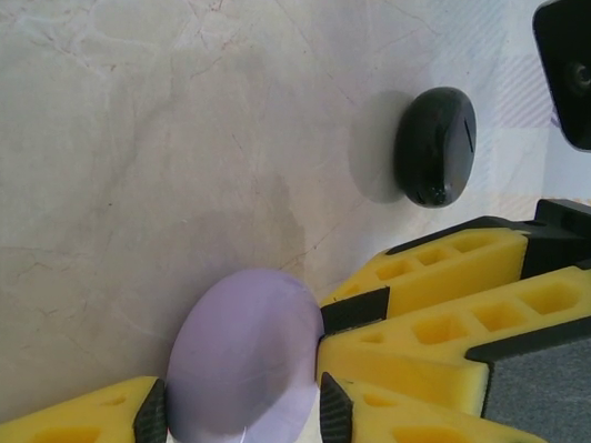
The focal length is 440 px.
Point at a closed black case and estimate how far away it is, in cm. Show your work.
Pixel: (433, 146)
Endpoints: (434, 88), (434, 207)
Size in pixels = 207 − 88 = 119 px
Actual size ≈ 4.7 cm
Distance from the camera = focal length × actual size ÷ size in pixels = 440 × 4.7 ÷ 119 = 17.4 cm
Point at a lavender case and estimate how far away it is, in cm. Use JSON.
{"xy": [242, 390], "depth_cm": 9.0}
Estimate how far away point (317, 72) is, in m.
0.127
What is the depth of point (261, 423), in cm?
9.5
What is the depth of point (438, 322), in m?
0.100
